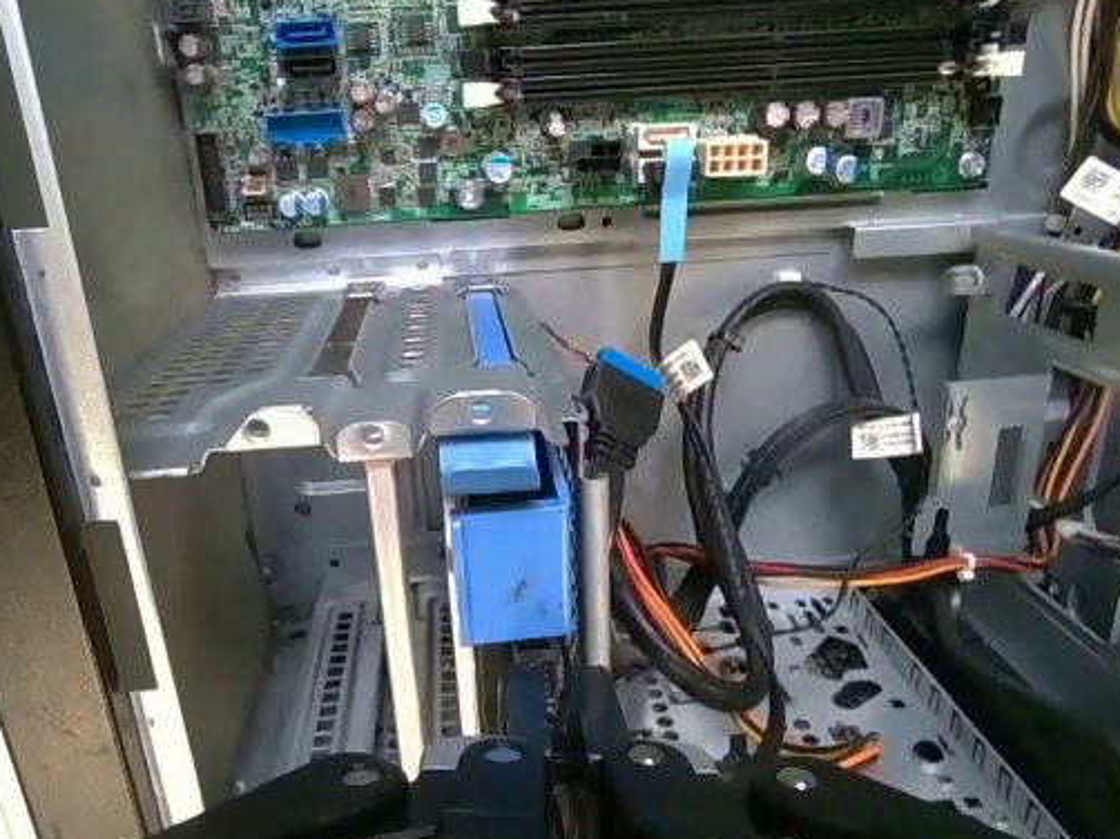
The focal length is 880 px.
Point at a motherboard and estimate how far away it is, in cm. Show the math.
Pixel: (389, 63)
Edges: (177, 69), (1009, 69)
Size in the image = 1009 − 177 = 832 px
Real size ≈ 23.9 cm
Distance = focal length × real size / size in the image = 880 × 23.9 / 832 = 25.3 cm
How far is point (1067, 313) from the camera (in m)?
0.252
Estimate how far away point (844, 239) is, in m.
0.298
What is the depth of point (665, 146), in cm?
25.4
